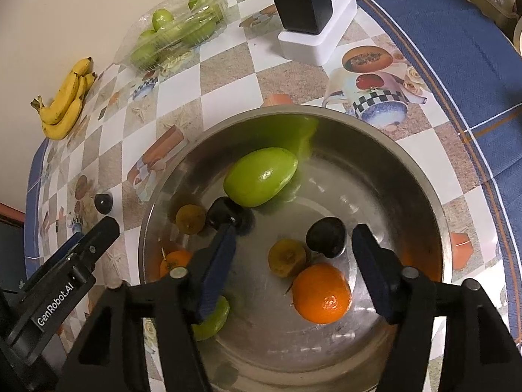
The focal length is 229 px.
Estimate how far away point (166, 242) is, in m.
0.168
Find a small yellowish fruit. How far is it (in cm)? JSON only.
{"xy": [288, 258], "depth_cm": 13.8}
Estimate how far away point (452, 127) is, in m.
0.159
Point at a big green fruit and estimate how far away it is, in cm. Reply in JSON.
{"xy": [261, 176], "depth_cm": 15.2}
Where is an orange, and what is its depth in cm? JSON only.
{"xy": [322, 293], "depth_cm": 11.5}
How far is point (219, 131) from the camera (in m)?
0.168
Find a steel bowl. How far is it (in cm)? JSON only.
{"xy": [423, 182], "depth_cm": 12.4}
